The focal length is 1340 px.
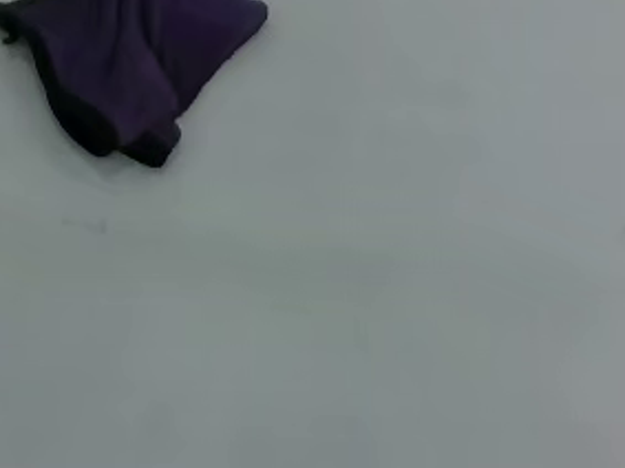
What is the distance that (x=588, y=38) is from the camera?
0.631 m

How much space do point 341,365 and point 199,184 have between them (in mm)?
101

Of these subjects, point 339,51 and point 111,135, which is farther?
point 339,51

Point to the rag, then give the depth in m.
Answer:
(129, 34), 0.582 m

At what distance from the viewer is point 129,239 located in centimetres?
54.3

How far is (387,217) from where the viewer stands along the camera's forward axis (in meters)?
0.564

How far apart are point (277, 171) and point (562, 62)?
0.472 ft

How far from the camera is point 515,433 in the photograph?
0.516 metres

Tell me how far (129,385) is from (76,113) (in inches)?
4.90

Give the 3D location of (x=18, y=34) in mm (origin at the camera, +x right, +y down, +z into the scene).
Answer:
(-130, -89, 590)

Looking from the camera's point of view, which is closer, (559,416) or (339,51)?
(559,416)

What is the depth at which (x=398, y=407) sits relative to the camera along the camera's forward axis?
51.6 centimetres

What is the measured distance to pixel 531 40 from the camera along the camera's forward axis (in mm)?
628

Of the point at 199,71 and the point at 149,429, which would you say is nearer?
the point at 149,429

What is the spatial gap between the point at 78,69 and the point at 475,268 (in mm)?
186

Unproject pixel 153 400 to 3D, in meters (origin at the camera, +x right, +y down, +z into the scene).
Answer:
(-0.060, 0.063, 0.504)

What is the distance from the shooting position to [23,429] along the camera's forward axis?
0.491 metres

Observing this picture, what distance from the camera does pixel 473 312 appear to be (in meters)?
0.544
